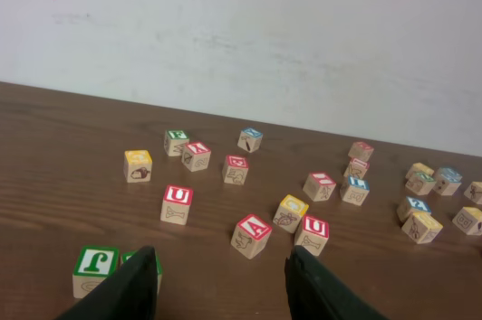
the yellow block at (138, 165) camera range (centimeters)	37.4
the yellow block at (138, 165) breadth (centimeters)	3.4
